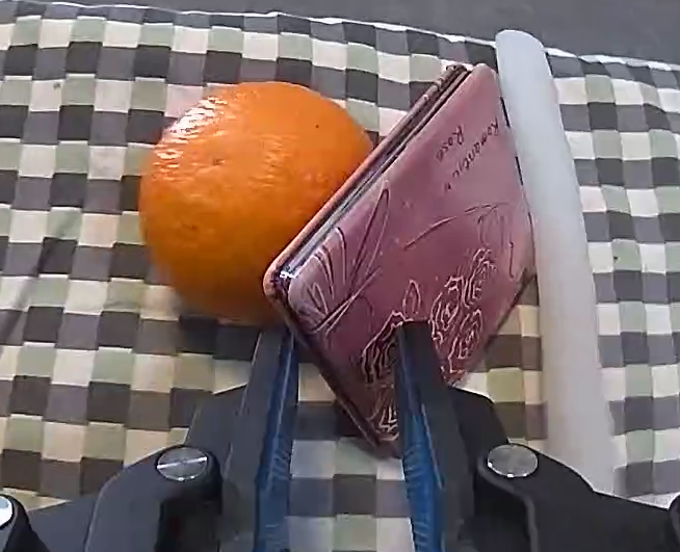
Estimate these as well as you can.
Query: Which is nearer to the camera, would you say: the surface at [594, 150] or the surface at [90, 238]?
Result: The surface at [90, 238]
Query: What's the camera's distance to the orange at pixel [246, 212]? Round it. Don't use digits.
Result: Five inches
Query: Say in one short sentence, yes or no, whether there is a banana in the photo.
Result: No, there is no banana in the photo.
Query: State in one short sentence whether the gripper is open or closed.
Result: The gripper is open.
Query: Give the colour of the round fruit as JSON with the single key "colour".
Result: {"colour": "orange"}
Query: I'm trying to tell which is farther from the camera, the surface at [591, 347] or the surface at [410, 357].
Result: The surface at [591, 347]
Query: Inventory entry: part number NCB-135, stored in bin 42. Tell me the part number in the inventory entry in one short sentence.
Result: The part number is NCB-135.
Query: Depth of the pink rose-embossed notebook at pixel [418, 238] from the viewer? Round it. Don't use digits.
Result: Five inches
